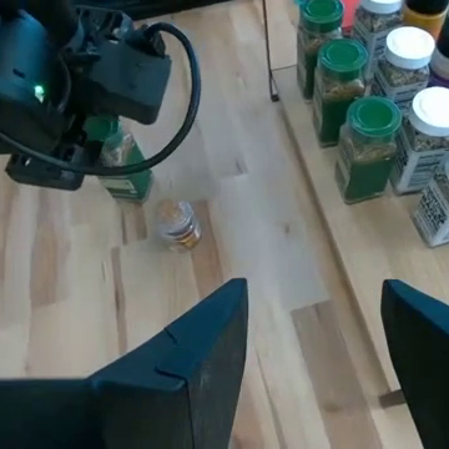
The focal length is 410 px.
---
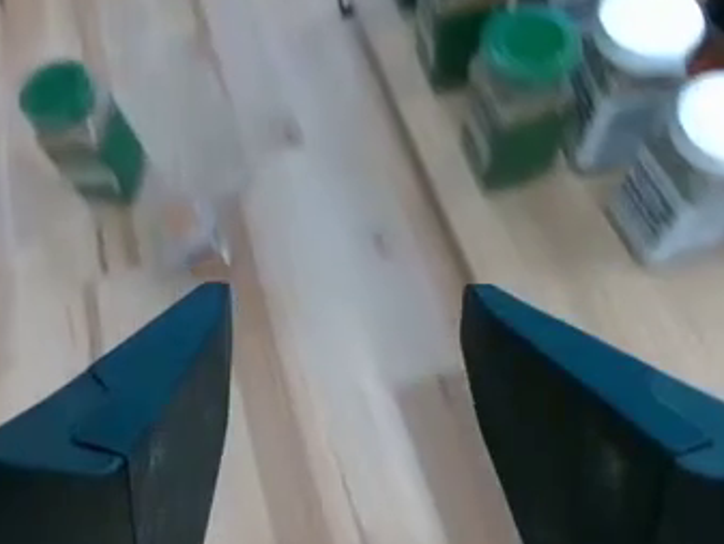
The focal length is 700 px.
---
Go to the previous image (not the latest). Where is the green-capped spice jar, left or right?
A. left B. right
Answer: B
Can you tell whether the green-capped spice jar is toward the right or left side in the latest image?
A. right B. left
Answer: B
